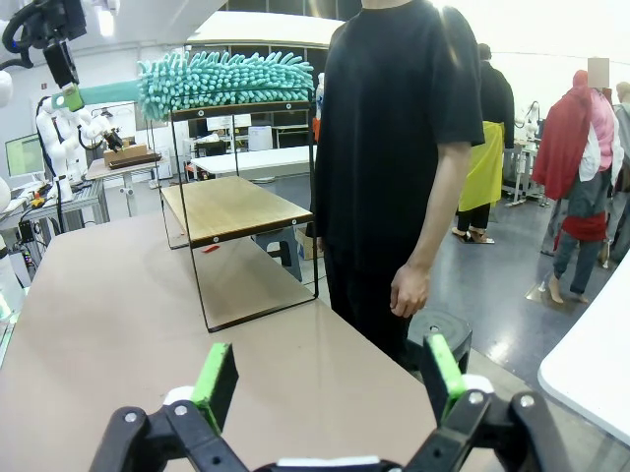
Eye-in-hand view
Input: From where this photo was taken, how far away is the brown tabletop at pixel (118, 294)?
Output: Close to 660 mm.
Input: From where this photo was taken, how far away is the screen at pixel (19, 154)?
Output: Close to 2556 mm.
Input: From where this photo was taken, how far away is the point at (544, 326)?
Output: Close to 1740 mm.
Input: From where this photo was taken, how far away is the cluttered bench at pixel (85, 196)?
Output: Close to 2102 mm.
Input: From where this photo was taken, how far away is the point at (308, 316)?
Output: Close to 594 mm.
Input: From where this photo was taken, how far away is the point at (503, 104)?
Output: Close to 2424 mm.
